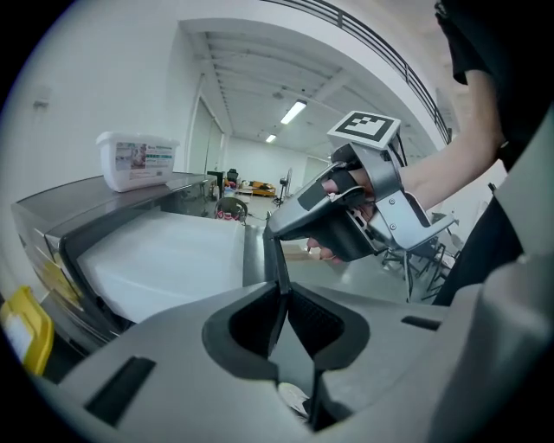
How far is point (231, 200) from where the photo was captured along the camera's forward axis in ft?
7.05

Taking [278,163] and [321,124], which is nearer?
[321,124]

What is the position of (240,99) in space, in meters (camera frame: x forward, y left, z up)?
(2.305, 0.868, 2.738)

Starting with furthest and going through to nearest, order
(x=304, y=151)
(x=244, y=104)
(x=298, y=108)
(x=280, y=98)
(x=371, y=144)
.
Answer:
(x=304, y=151)
(x=244, y=104)
(x=298, y=108)
(x=280, y=98)
(x=371, y=144)

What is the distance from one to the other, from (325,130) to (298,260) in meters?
3.72

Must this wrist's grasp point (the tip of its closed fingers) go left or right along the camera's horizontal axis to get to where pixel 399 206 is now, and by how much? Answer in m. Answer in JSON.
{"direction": "right", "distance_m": 0.098}

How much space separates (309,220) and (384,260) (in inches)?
108.38

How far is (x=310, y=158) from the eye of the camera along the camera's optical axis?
5086 millimetres

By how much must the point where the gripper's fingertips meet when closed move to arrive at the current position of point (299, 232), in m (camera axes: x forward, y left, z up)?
(0.048, -0.019, 0.038)

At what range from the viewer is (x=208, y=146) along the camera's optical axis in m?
2.99

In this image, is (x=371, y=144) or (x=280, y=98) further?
(x=280, y=98)

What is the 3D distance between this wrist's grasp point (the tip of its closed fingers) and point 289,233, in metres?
0.06

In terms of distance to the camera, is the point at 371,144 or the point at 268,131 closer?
the point at 371,144

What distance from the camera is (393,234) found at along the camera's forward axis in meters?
0.09

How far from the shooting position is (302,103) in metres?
1.80

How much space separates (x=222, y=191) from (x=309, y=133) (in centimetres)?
326.5

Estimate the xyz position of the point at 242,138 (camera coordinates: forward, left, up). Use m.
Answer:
(4.338, 1.319, 3.011)

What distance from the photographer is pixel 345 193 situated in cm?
11.5

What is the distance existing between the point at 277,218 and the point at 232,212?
2080mm

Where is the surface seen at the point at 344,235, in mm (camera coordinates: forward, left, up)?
(143, -77, -19)

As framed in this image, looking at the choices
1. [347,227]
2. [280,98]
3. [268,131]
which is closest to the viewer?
[347,227]

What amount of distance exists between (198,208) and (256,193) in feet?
15.96

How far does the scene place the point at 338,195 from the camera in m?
0.12

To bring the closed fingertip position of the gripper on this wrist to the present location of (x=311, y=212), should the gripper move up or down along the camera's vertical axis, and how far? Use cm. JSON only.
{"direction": "up", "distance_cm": 6.0}

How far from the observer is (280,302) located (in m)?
0.09

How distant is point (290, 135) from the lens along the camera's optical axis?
4.17 metres

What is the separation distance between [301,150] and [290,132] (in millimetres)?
1021
